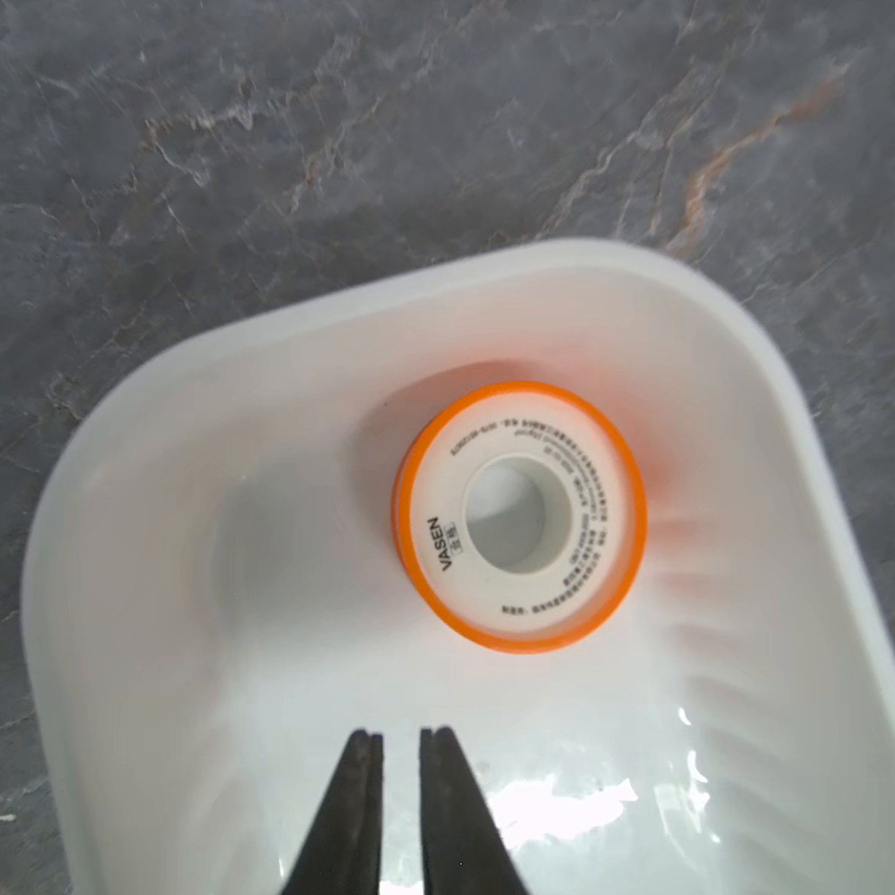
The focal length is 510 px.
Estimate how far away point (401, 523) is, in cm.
14.0
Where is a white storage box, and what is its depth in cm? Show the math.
Position in the image: (117, 442)
Edges: (23, 575), (866, 575)
Span in the image = 866 - 23 = 843 px
Actual span ≈ 16.8 cm
Distance = focal length * actual span / span in the image = 510 * 16.8 / 843 = 10.2 cm
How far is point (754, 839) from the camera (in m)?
0.146
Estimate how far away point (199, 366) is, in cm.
10.3
